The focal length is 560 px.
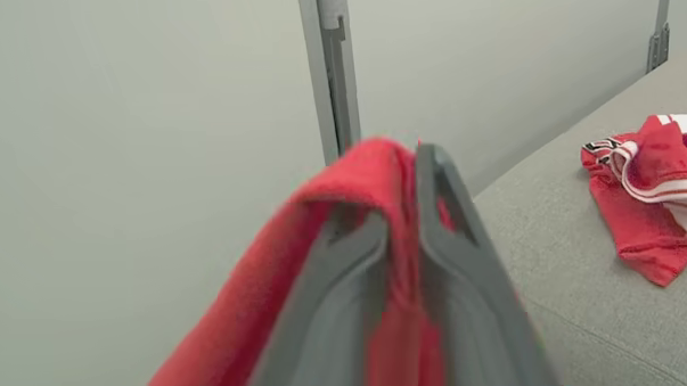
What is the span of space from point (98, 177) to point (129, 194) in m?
0.040

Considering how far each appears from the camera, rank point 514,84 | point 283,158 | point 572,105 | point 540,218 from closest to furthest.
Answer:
point 540,218 → point 283,158 → point 514,84 → point 572,105

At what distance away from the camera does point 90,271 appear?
64.2 cm

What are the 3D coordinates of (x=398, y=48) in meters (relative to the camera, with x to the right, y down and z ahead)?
(0.081, -0.214, 0.804)

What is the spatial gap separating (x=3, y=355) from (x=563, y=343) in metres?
0.544

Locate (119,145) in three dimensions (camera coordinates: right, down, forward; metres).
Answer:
(-0.229, -0.051, 0.603)

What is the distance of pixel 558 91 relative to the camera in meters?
1.155

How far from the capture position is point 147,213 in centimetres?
65.8

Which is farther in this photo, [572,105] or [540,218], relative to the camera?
[572,105]

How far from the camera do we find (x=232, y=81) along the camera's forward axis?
0.656m

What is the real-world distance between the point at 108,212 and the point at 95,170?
0.052 m

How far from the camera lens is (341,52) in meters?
0.743

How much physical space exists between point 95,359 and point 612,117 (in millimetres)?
697

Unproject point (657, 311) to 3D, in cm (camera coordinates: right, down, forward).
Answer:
(24.9, 9.5, 42.5)

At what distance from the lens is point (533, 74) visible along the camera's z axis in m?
1.063

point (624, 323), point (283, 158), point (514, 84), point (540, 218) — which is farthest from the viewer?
point (514, 84)

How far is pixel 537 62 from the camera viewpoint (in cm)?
105.5

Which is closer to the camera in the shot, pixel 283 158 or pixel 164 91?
pixel 164 91

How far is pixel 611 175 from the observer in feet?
1.774

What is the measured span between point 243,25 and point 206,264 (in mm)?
302

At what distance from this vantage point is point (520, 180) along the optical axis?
24.25 inches

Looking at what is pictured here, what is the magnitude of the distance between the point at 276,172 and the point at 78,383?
32.2cm
